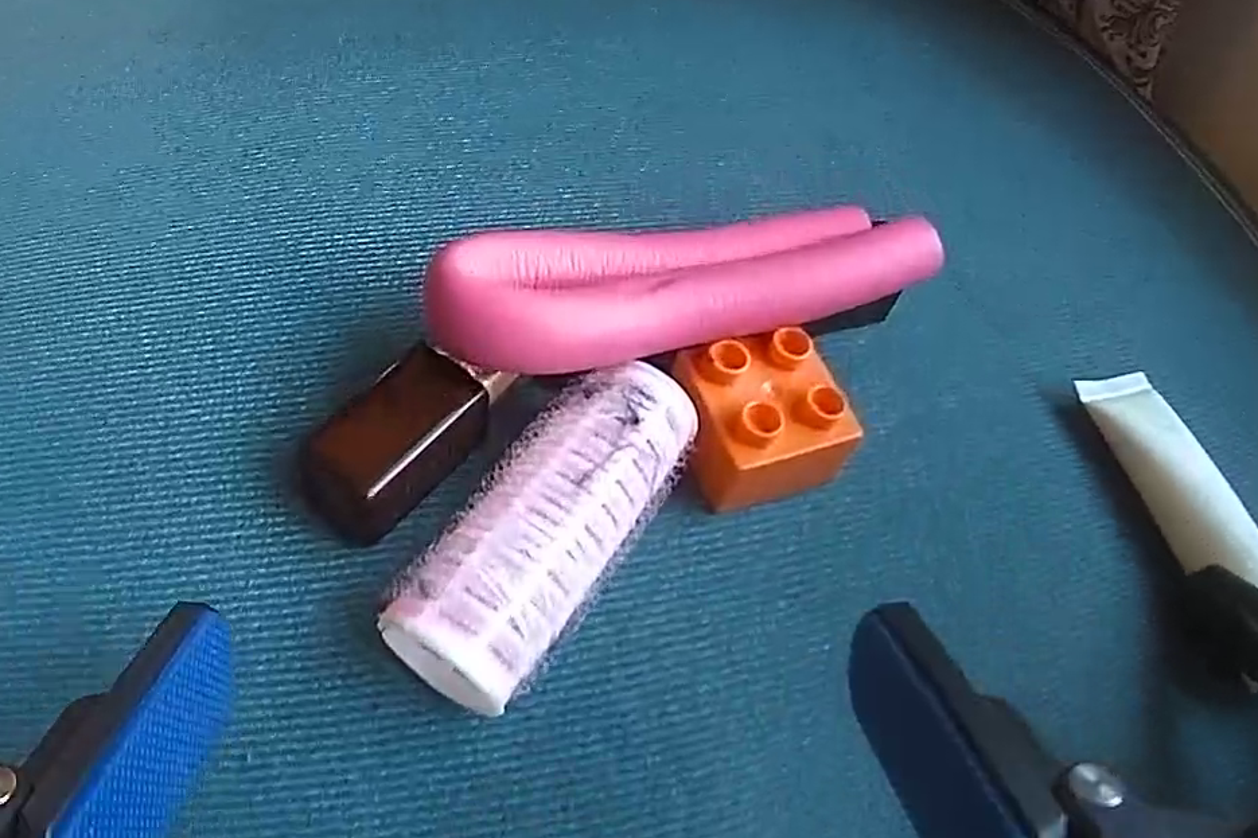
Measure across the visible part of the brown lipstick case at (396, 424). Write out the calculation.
Real span ≈ 2.3 cm
Endpoints: (363, 391), (447, 475)
Span in pixels = √((447 - 363)² + (475 - 391)²) = 119 px
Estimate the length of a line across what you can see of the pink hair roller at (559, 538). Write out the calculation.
Real span ≈ 2.7 cm
Endpoints: (481, 481), (605, 573)
Span in pixels = √((605 - 481)² + (573 - 481)²) = 154 px
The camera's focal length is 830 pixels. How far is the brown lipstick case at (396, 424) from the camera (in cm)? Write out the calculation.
Distance = focal length · real span / span in pixels = 830 · 2.3 / 119 = 16.0 cm
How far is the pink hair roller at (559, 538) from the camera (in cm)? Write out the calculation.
Distance = focal length · real span / span in pixels = 830 · 2.7 / 154 = 14.6 cm
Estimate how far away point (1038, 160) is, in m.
0.273
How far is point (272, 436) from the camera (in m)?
0.171
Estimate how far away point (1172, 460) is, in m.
0.169
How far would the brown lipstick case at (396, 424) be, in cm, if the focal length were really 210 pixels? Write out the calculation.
Distance = focal length · real span / span in pixels = 210 · 2.3 / 119 = 4.1 cm
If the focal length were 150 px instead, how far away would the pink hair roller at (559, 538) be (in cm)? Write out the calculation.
Distance = focal length · real span / span in pixels = 150 · 2.7 / 154 = 2.6 cm
